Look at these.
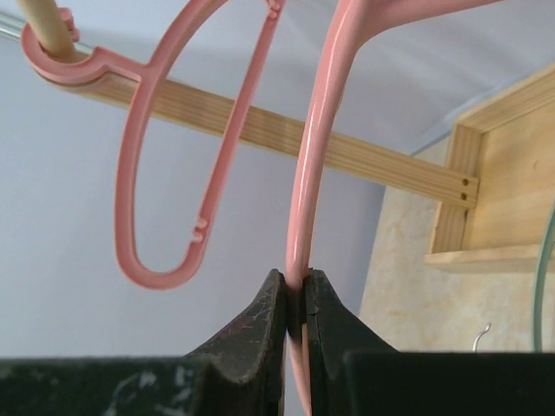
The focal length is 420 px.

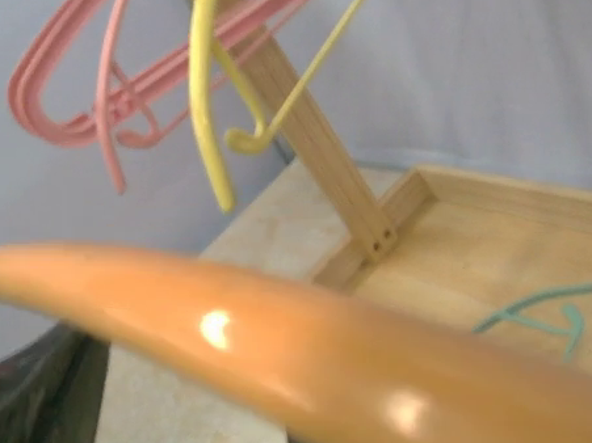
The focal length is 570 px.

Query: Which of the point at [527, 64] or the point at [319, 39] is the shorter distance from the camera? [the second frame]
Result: point at [527, 64]
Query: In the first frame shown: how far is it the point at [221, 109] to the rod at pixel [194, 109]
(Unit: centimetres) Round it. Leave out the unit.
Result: 3
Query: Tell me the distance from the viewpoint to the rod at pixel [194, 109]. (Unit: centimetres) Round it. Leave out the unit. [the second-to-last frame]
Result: 52
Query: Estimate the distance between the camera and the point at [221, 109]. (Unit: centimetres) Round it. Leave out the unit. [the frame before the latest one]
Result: 52
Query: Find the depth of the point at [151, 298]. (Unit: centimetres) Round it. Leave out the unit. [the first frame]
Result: 83
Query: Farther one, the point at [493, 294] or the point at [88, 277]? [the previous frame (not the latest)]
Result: point at [88, 277]
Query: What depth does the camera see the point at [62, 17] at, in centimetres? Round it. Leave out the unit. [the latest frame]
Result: 43
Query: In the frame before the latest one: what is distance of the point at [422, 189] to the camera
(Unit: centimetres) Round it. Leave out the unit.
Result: 58
